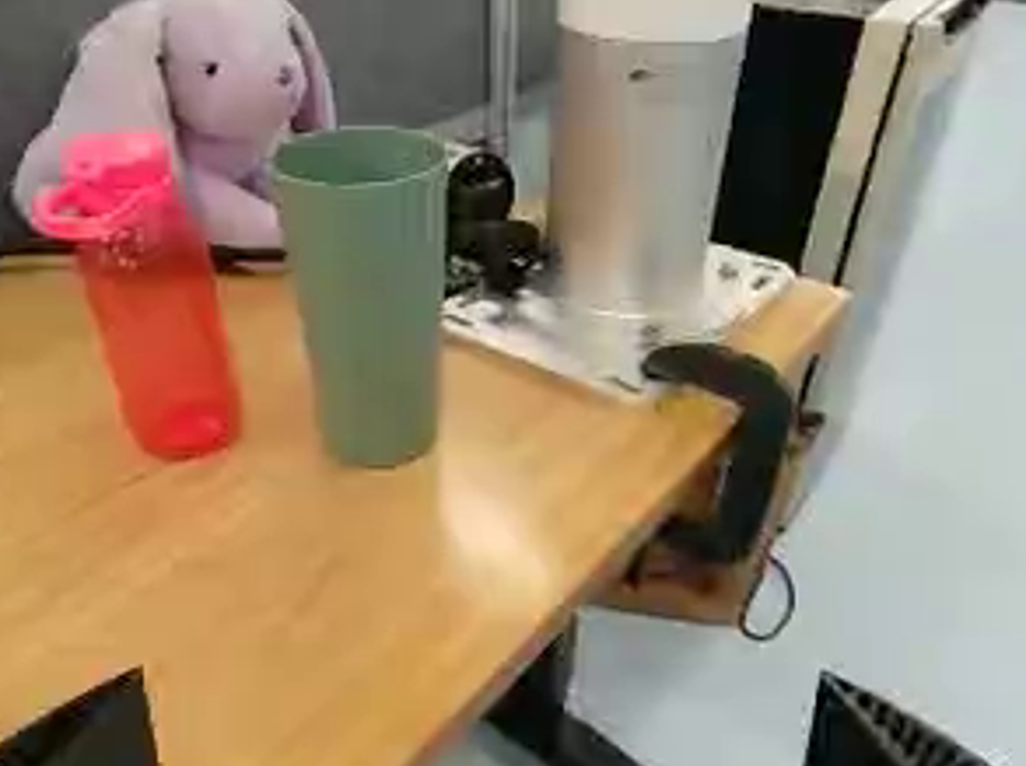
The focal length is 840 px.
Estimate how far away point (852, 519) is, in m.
1.462
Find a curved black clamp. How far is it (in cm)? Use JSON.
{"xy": [705, 365], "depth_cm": 51.2}
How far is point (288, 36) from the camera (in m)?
0.600
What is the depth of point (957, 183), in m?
2.790
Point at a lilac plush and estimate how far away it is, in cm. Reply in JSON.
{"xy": [208, 64], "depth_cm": 57.3}
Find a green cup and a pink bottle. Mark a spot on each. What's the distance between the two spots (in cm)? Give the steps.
Green cup: at (362, 190), depth ~ 37.0 cm
Pink bottle: at (120, 215), depth ~ 38.1 cm
Gap in the image plane ~ 11.2 cm
Depth gap = 38.1 - 37.0 = 1.1 cm
Total distance = sqrt(gap in the image plane**2 + depth gap**2) = sqrt(11.2**2 + 1.1**2) = 11.3 cm
